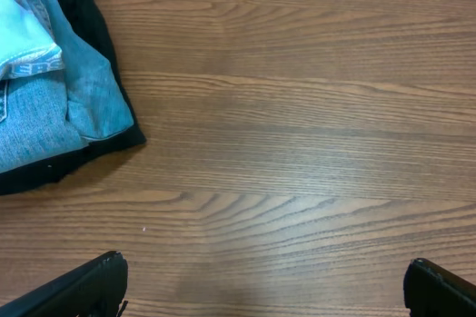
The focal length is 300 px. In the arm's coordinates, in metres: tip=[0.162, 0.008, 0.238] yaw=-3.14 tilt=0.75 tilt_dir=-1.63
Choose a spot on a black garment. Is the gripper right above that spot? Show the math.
Black garment: at (45, 172)
Going straight down, the gripper lands at: (253, 257)
Offset right in the picture ≈ -0.240 m
Offset up in the picture ≈ 0.091 m
Picture right, in the arm's axes = (cos(yaw), sin(yaw)) = (cos(-3.14), sin(-3.14)) = (-1.000, -0.002)
Picture up, in the arm's axes = (-sin(yaw), cos(yaw)) = (0.002, -1.000)
Move = offset right × picture right + offset up × picture up = -0.240 × (-1.000, -0.002) + 0.091 × (0.002, -1.000) = (0.240, -0.091) m
Goal = tip + move = (0.162, 0.008) + (0.240, -0.091) = (0.402, -0.083) m
Distance to move = √(0.240² + (-0.091)²) = 0.257 m
Lined up (within 0.02 m)? 0.257 ≥ 0.02, so no
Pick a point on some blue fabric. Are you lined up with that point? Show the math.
Blue fabric: at (58, 109)
Going straight down, the gripper lands at: (253, 257)
Offset right in the picture ≈ -0.168 m
Offset up in the picture ≈ 0.118 m
Picture right, in the arm's axes = (cos(yaw), sin(yaw)) = (cos(-3.14), sin(-3.14)) = (-1.000, -0.002)
Picture up, in the arm's axes = (-sin(yaw), cos(yaw)) = (0.002, -1.000)
Move = offset right × picture right + offset up × picture up = -0.168 × (-1.000, -0.002) + 0.118 × (0.002, -1.000) = (0.168, -0.118) m
Goal = tip + move = (0.162, 0.008) + (0.168, -0.118) = (0.330, -0.110) m
Distance to move = √(0.168² + (-0.118)²) = 0.205 m
Lined up (within 0.02 m)? 0.205 ≥ 0.02, so no
